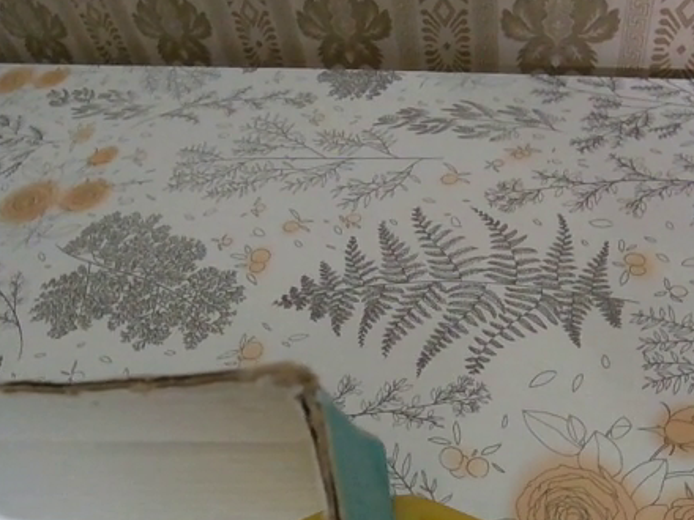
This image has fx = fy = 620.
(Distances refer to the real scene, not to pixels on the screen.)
The distance of pixel (496, 180) from pixel (297, 245) is about 11.1 centimetres.
Looking through the camera, pixel (14, 323) is about 33.0 centimetres away.
The difference in camera distance, pixel (496, 180) minus pixel (481, 427), is 9.2 centimetres.
Between pixel (675, 419) and pixel (297, 245), the object deeper in the scene is pixel (297, 245).
The image puts pixel (533, 319) at a depth of 26.4 centimetres.
The distance from pixel (349, 215) to pixel (14, 323) is 18.6 centimetres.
The depth of pixel (349, 215) is 33.3 centimetres.
The 3D distance between pixel (533, 319) and pixel (481, 427) comes to 5.7 centimetres.
